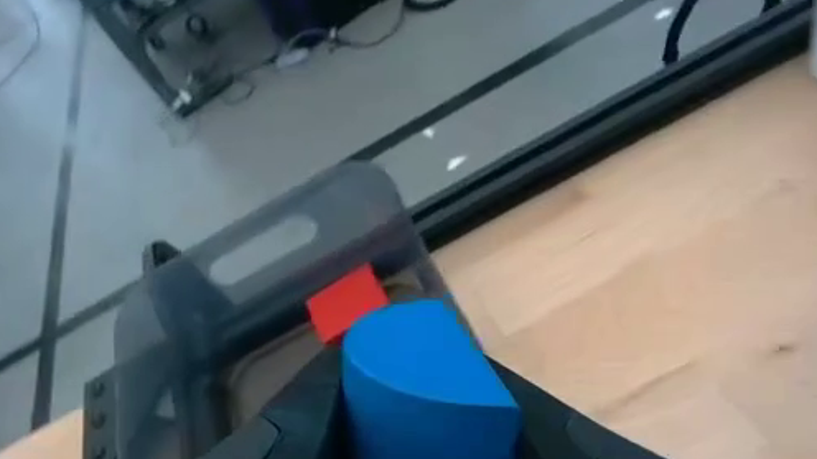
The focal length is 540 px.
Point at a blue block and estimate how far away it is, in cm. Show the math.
Position in the image: (430, 407)
Opposite edges: (348, 436), (516, 436)
Span in pixels = 516 − 348 = 168 px
True span ≈ 2.3 cm
Distance from the camera = focal length × true span / span in pixels = 540 × 2.3 / 168 = 7.4 cm
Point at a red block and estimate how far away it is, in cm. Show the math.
Position in the image: (354, 295)
Opposite edges: (315, 325), (379, 282)
Span in pixels = √((379 − 315)² + (325 − 282)²) = 77 px
True span ≈ 3.9 cm
Distance from the camera = focal length × true span / span in pixels = 540 × 3.9 / 77 = 27.4 cm
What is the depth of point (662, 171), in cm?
26.3
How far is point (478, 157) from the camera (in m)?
1.459
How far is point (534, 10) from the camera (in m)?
1.712
